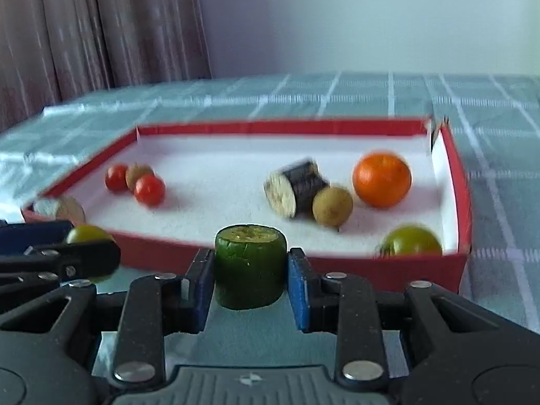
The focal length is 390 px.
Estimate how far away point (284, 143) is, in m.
0.379
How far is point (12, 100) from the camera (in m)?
0.947
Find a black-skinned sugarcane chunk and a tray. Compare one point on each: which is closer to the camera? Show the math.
Black-skinned sugarcane chunk: pixel (293, 187), depth ≈ 26.7 cm
Tray: pixel (215, 169), depth ≈ 37.4 cm
Comparison: 26.7 < 37.4
Closer to the camera: black-skinned sugarcane chunk
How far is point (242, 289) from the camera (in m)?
0.127
